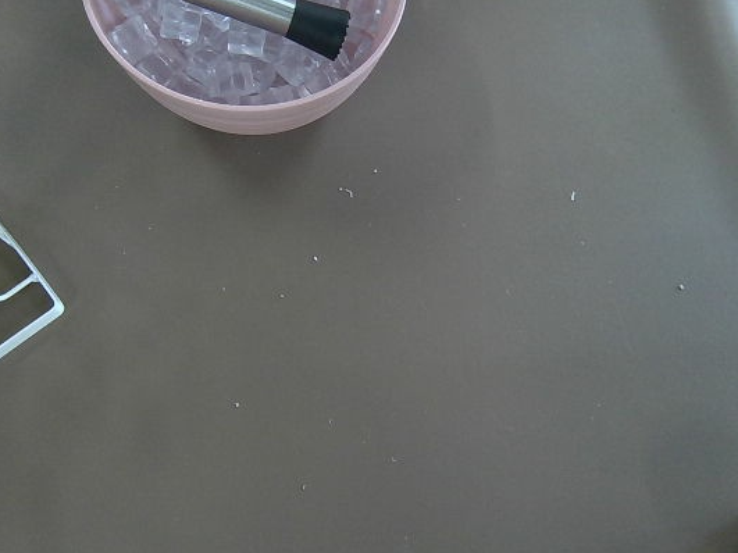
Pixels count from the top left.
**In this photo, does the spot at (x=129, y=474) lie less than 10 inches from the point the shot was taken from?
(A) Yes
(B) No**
B

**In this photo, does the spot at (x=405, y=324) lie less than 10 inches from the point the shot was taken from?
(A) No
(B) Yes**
A

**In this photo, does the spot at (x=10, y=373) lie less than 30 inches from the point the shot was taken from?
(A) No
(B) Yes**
B

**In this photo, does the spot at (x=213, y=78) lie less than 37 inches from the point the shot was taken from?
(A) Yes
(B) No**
A

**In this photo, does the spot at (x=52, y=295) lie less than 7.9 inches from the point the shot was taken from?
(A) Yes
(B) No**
B

